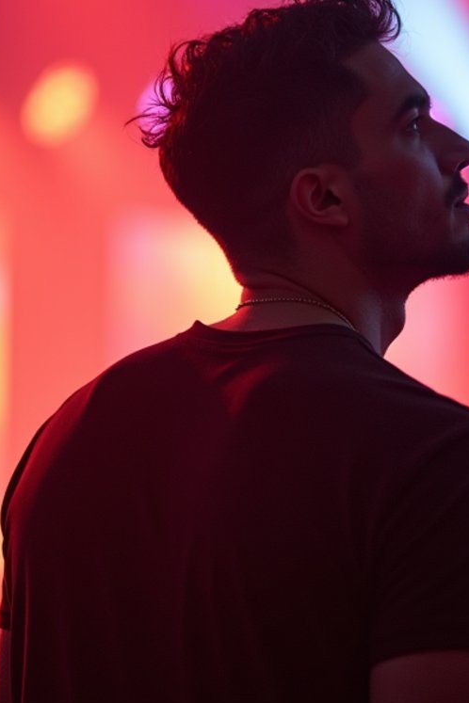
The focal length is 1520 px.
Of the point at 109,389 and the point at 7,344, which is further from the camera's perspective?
the point at 7,344

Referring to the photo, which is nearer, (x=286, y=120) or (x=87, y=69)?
(x=286, y=120)

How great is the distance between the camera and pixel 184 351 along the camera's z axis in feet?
5.05

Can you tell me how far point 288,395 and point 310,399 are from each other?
2 centimetres

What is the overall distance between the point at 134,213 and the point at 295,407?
21.8 ft

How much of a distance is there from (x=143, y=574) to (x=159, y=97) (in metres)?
0.63

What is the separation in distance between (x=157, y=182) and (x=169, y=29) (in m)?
0.80

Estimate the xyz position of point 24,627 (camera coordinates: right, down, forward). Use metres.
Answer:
(-0.21, 0.28, 1.57)

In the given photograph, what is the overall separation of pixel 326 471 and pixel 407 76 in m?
0.52

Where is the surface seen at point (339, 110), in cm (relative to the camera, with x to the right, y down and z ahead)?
(11, -26, 160)

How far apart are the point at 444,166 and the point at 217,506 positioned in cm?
51

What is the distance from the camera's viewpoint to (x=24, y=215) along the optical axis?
7.80 meters

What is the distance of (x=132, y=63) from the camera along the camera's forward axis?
25.9ft

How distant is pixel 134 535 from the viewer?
1468mm

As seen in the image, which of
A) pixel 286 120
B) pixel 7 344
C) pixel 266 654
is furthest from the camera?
pixel 7 344

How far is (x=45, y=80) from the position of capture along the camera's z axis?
25.7ft

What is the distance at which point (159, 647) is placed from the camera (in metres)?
1.42

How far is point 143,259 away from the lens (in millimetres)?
7872

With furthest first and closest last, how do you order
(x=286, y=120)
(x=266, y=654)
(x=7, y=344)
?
1. (x=7, y=344)
2. (x=286, y=120)
3. (x=266, y=654)

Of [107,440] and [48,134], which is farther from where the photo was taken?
[48,134]

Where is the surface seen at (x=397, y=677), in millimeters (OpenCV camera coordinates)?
(135, 268, 1259)

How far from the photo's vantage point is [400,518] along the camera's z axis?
129cm

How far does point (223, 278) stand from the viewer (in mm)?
7781
